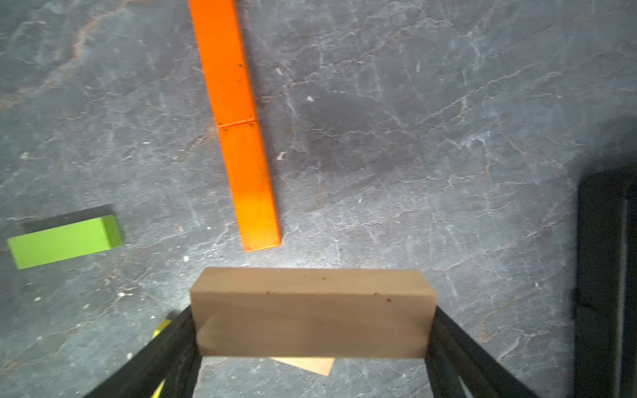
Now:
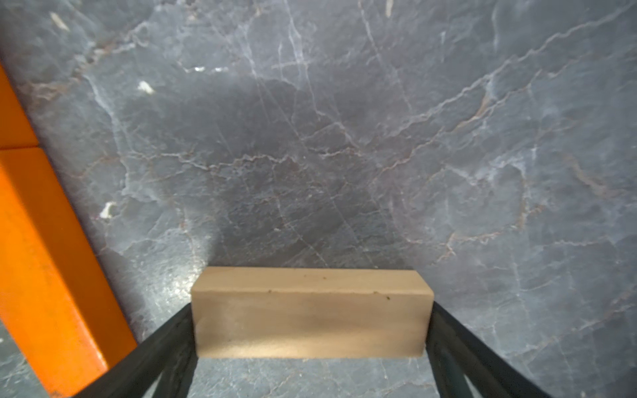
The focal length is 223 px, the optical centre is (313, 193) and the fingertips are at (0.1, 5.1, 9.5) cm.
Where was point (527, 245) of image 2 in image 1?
[491, 183]
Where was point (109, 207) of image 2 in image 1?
[282, 154]
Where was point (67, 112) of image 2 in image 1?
[273, 109]
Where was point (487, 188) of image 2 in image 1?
[467, 151]
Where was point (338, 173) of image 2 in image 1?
[393, 141]
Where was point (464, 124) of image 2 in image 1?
[453, 119]
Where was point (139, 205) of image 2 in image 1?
[296, 153]
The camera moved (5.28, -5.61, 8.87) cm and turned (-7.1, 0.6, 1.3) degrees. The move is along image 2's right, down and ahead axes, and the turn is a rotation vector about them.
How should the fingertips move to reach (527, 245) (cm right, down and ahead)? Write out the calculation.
Match in image 1: (491, 183)
Lens distortion: small
Corrected for the turn = (491, 183) rotated by (7.1, -0.6, -1.3) degrees = (489, 151)
Shift in y = 151 - 245 = -94 px
Pixels from centre = 151 - 193 = -42 px
Depth = (focal length × move down - pixels from centre × move ahead) / shift = (223 × (-5.61) - (-42) × 8.87) / (-94) = (-1251.03 - (-372.54)) / (-94) = -878.49 / (-94) = 9.3 cm
Right of the camera = (x - centre x) × depth / focal length = (527 - 313) × 9.3 / 223 = 8.9 cm
Down from the camera = (y - centre y) × depth / focal length = (245 - 193) × 9.3 / 223 = 2.2 cm
From the fingertips = (right, down, depth) - fingertips = (8.9, 2.2, 9.3) - (0.1, 5.1, 9.5) = (8.8, -2.9, -0.2) cm
Is that point where the fingertips would close? no
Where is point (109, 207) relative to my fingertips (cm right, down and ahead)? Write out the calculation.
Match in image 1: (282, 154)
Lens distortion: small
Corrected for the turn = (282, 154) rotated by (7.1, -0.6, -1.3) degrees = (277, 125)
Shift in x = 277 - 109 = 168 px
Pixels from centre = 277 - 313 = -36 px
Depth = (focal length × move right - pixels from centre × move ahead) / shift = (223 × 5.28 - (-36) × 8.87) / 168 = (1177.44 - (-319.32)) / 168 = 1496.76 / 168 = 8.9 cm
Right of the camera = (x - centre x) × depth / focal length = (109 - 313) × 8.9 / 223 = -8.1 cm
Down from the camera = (y - centre y) × depth / focal length = (207 - 193) × 8.9 / 223 = 0.6 cm
From the fingertips = (right, down, depth) - fingertips = (-8.1, 0.6, 8.9) - (0.1, 5.1, 9.5) = (-8.2, -4.5, -0.6) cm
Is that point where the fingertips would close? no
